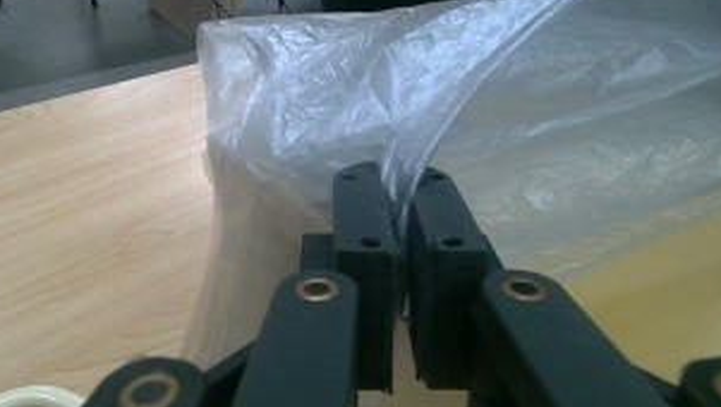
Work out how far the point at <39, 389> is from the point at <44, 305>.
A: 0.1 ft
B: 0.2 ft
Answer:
B
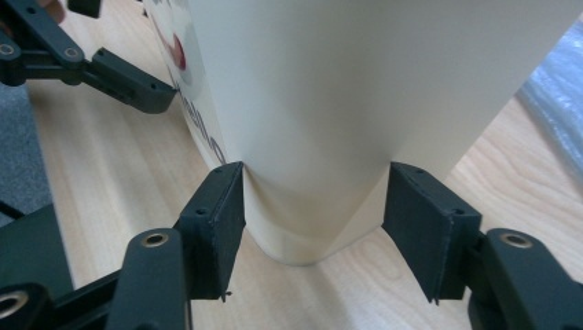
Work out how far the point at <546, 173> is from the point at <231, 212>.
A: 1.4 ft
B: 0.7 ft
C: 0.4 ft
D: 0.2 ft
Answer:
B
